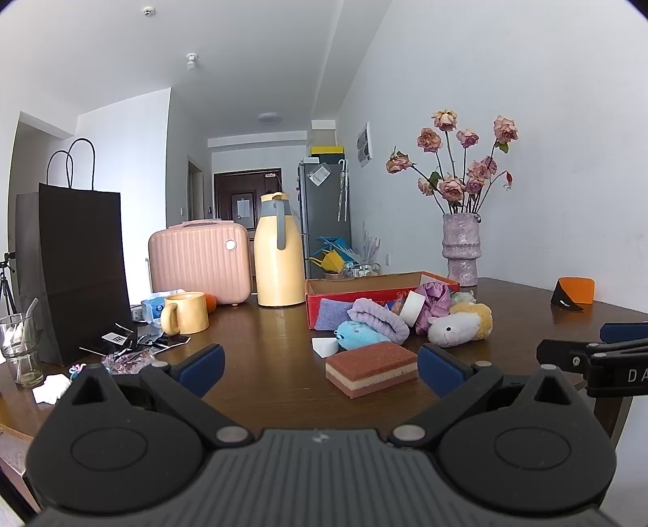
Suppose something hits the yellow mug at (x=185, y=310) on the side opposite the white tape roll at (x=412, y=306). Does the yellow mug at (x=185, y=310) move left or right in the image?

right

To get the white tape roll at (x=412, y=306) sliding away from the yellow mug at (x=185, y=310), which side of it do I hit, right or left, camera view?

left

